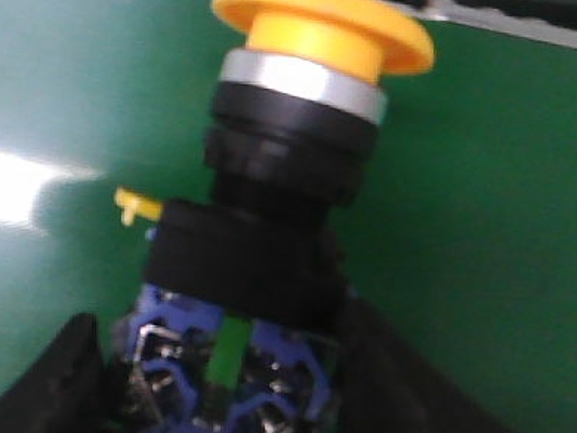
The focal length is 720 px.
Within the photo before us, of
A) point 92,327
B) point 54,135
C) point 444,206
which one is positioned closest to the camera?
point 92,327

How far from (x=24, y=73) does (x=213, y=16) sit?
0.050m

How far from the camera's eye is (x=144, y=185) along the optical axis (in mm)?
181

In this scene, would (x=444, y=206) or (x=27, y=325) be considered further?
(x=444, y=206)

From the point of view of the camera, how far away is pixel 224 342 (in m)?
0.110

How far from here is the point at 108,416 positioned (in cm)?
10.8

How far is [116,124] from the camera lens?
0.180m

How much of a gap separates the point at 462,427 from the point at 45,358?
0.174 feet

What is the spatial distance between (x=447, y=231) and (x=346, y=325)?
97mm

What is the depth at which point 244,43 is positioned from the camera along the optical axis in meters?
0.186

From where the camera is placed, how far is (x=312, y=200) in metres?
0.113

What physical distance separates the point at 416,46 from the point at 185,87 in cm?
8.3

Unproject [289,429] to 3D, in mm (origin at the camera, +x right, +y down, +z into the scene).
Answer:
(0, 32, 112)

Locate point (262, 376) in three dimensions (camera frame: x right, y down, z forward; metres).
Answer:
(-0.004, 0.024, 0.111)

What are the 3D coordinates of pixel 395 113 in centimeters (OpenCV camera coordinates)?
(2.8, -2.8, 19.5)

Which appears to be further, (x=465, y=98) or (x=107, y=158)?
(x=465, y=98)

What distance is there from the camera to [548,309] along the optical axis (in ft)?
0.666

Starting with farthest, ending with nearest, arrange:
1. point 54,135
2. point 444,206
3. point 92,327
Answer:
point 444,206 → point 54,135 → point 92,327

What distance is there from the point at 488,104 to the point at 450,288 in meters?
0.051

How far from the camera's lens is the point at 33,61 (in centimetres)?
17.4

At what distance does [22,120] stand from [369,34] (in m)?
0.100

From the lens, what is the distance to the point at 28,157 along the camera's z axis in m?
0.174

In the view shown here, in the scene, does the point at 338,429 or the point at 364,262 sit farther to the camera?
the point at 364,262
